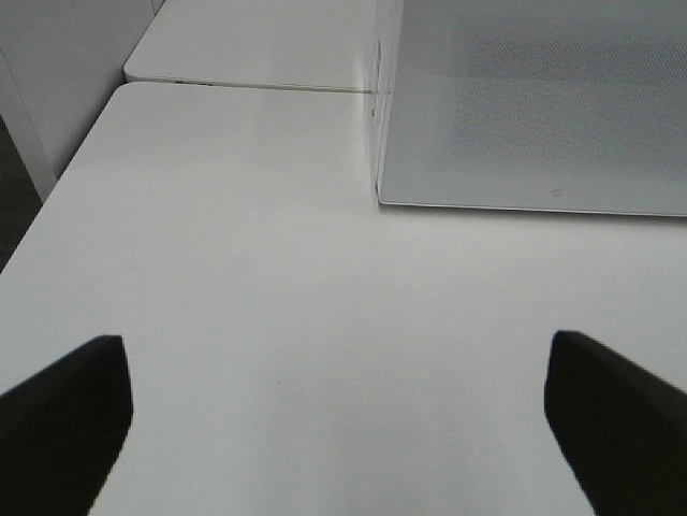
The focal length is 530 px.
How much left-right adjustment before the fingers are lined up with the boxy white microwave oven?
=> 14.6 centimetres to the right
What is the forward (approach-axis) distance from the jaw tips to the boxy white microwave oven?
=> 33.5 centimetres
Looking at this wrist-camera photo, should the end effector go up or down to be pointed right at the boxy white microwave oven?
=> up
